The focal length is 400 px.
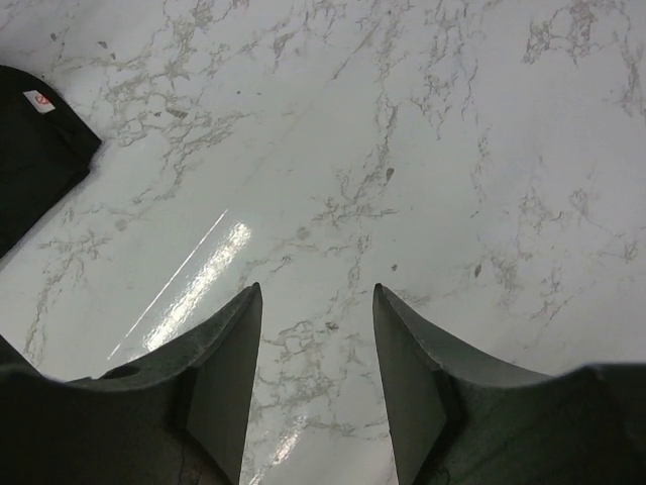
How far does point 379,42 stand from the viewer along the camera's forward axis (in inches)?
16.57

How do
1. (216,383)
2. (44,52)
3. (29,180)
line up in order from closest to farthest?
1. (216,383)
2. (29,180)
3. (44,52)

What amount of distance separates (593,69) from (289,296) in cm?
38.7

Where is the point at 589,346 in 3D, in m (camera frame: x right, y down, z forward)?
(0.251, 0.096, 0.364)

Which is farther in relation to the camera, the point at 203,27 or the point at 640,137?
the point at 203,27

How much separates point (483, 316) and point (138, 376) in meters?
0.360

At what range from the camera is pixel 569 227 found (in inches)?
14.97

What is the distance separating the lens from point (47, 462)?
0.040m

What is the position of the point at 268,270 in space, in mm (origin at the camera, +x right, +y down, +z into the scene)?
(-52, 27, 396)

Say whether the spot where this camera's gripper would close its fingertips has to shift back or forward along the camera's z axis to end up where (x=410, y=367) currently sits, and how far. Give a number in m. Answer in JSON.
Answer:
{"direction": "back", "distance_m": 0.058}

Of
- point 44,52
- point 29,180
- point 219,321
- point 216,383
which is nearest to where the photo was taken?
point 216,383

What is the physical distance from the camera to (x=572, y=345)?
0.365 meters

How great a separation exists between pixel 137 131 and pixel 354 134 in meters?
0.236

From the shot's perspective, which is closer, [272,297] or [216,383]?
[216,383]

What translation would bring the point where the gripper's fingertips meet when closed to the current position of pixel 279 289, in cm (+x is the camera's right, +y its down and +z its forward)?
(-4.0, 2.5, 24.4)

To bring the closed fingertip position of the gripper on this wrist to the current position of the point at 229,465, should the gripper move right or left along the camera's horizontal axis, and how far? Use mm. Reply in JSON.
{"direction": "left", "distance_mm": 22}

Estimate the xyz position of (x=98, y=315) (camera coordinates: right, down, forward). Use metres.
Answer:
(-0.230, 0.075, 0.404)

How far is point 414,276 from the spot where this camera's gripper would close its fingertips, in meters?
0.254

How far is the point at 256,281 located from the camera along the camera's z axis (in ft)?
1.298

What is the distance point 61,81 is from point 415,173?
409 mm

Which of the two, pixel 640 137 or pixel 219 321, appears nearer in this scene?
pixel 219 321

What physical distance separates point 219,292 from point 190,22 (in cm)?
30.5

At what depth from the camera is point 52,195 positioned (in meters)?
0.416

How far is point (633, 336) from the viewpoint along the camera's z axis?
362 mm

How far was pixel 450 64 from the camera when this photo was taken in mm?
411

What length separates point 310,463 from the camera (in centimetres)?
36.9
